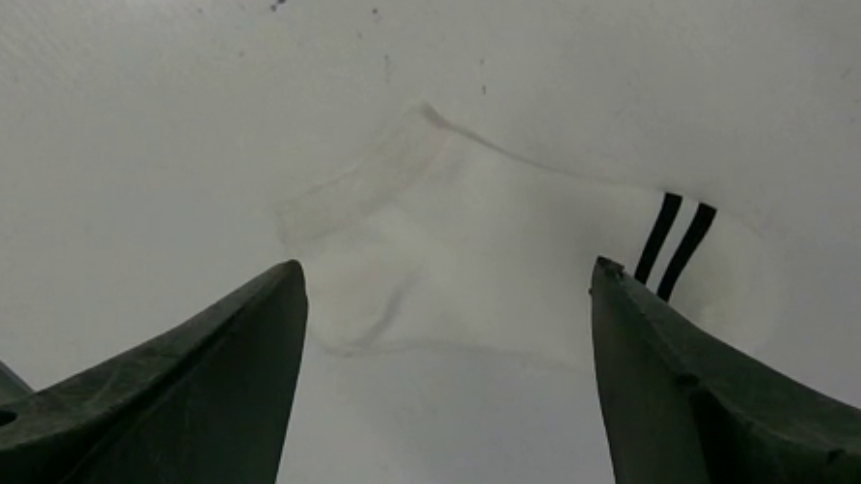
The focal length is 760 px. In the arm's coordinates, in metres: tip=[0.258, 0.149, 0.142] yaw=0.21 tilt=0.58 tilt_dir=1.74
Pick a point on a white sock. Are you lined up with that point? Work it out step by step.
White sock: at (486, 256)
Where the gripper would land: (450, 128)
Error right in the picture ≈ 0.013 m
Error up in the picture ≈ -0.050 m
Picture right, in the arm's axes = (cos(yaw), sin(yaw)) = (cos(0.21), sin(0.21)) = (0.978, 0.208)
Picture up, in the arm's axes = (-sin(yaw), cos(yaw)) = (-0.208, 0.978)
Move = error right × picture right + error up × picture up = 0.013 × (0.978, 0.208) + (-0.050) × (-0.208, 0.978) = (0.023, -0.046) m
Target = tip + move = (0.258, 0.149) + (0.023, -0.046) = (0.281, 0.103) m
Length of the move = √(0.023² + (-0.046)²) = 0.051 m
Lined up (within 0.02 m)? 0.051 ≥ 0.02, so no
